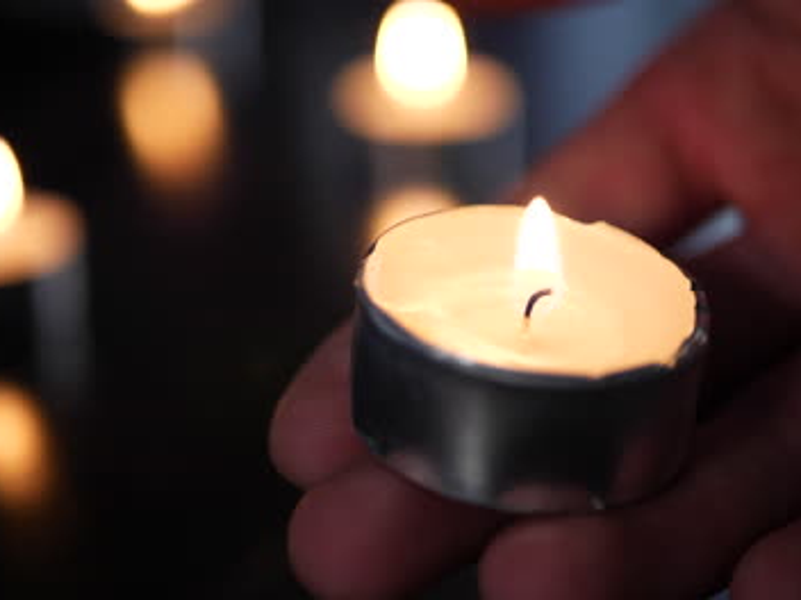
the metal candle holder rim at <533, 376> compared to the spot at <37, 112>, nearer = metal candle holder rim at <533, 376>
the spot at <144, 126> vs the white wax at <492, 296> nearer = white wax at <492, 296>
which nearer the tealight candle at <526, 360> or the spot at <85, 485> = tealight candle at <526, 360>
viewer distance to the aluminum candle cup at <517, 407> (meters) = 0.21
the spot at <540, 467> camera range (meters) = 0.21
the tealight candle at <526, 360> to the metal candle holder rim at <533, 376> dist (meters) = 0.01
